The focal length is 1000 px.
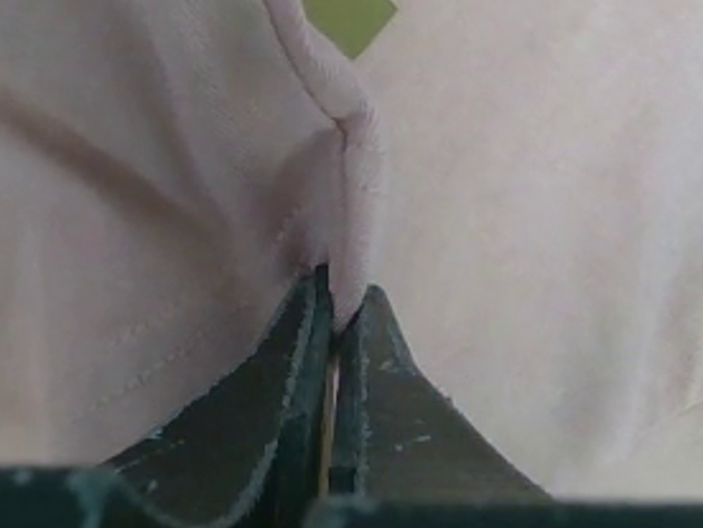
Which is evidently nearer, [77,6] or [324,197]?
[77,6]

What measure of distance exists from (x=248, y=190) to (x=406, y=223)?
0.118 ft

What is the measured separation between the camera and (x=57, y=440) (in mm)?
169

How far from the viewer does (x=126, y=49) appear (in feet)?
0.501

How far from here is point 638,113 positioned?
209 millimetres

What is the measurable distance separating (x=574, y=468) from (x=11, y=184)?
0.142 m

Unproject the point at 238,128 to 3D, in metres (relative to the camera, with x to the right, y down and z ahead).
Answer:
(-0.019, -0.022, 0.164)

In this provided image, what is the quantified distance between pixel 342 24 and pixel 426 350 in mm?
68

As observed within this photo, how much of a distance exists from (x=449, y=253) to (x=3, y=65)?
0.300 ft

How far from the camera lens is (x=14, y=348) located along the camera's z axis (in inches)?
6.32

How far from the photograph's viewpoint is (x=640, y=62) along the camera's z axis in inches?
8.10

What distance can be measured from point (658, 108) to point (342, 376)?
0.130 metres

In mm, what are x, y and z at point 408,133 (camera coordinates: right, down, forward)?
(11, -25, 186)

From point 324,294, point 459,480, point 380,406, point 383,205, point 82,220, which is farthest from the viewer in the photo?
point 383,205

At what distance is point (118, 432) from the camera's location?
0.570ft

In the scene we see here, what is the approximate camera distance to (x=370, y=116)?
0.178 m

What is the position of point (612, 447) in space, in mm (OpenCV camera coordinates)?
(61, 43, 235)

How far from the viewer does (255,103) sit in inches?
6.49

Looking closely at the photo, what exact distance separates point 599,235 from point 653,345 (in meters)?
0.034

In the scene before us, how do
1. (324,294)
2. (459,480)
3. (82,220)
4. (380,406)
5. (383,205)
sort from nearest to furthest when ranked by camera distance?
(459,480), (380,406), (324,294), (82,220), (383,205)

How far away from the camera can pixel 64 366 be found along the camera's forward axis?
16.6 centimetres

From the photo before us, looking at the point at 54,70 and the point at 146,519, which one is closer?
the point at 146,519
